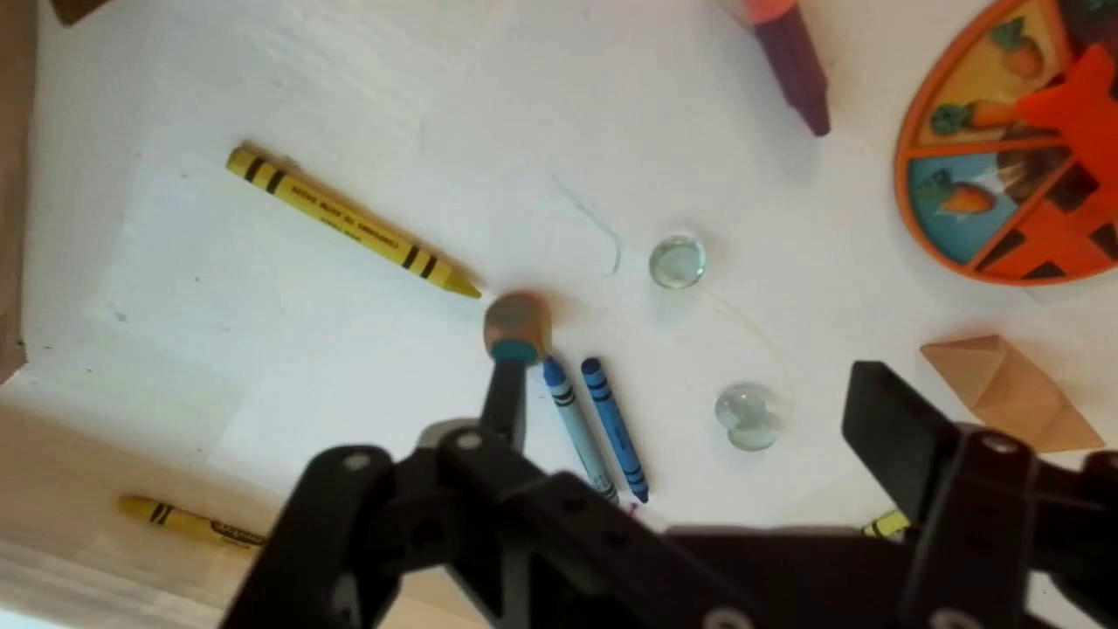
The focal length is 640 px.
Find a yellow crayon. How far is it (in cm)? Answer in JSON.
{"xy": [349, 225], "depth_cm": 20.1}
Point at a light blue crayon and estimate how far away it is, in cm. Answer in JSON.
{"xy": [579, 428], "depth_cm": 25.4}
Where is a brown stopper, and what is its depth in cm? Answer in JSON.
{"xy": [517, 316], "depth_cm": 21.5}
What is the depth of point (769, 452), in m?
0.264
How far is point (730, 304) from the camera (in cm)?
21.7
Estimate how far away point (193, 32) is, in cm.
17.3
